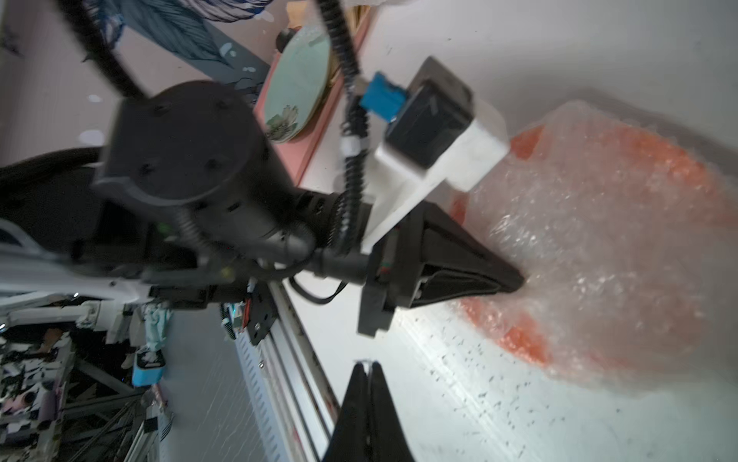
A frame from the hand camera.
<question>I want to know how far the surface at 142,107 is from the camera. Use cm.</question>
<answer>10.5 cm</answer>
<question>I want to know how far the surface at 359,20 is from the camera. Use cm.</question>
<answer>37.1 cm</answer>
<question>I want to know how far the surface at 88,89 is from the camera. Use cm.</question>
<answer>45.2 cm</answer>
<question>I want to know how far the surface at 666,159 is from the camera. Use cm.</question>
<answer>14.8 cm</answer>
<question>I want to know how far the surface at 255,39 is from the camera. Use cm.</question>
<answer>54.7 cm</answer>
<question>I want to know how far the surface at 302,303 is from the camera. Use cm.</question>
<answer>35.9 cm</answer>
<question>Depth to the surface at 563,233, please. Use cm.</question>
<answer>17.1 cm</answer>
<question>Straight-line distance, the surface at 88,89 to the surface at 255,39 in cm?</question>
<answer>30.7 cm</answer>
